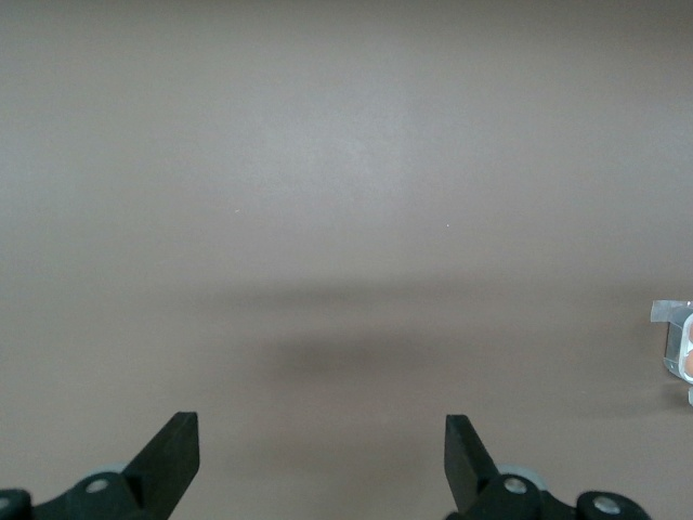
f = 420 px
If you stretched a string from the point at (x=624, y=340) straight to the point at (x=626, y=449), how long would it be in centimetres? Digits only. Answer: 16.2
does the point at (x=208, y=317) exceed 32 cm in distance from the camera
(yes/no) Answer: yes
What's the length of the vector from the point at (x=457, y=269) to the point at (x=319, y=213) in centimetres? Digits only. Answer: 19.7
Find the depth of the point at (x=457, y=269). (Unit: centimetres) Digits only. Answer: 56.1
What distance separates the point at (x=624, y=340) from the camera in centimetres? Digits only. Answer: 57.9
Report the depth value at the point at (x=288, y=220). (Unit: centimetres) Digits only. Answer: 54.8
